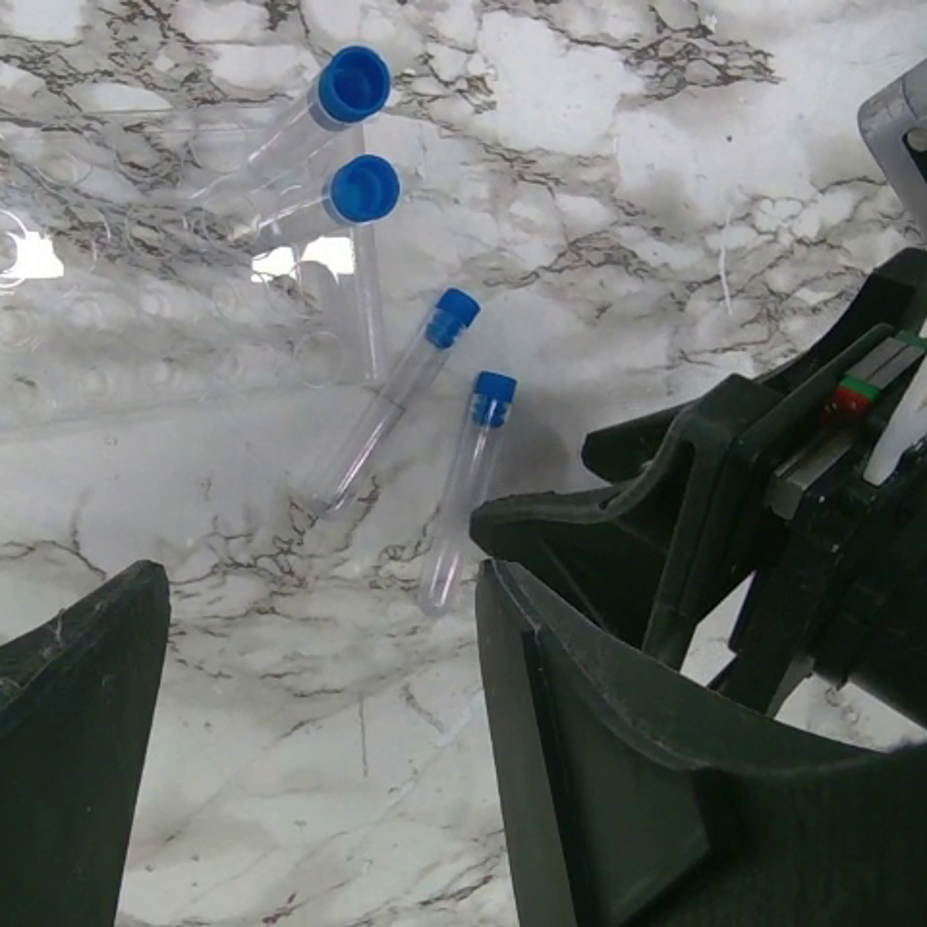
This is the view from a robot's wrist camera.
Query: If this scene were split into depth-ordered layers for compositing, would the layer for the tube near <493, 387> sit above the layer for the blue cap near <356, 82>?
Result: No.
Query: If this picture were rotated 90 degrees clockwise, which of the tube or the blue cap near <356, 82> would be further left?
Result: The tube.
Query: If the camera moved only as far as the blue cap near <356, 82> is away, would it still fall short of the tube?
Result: Yes.
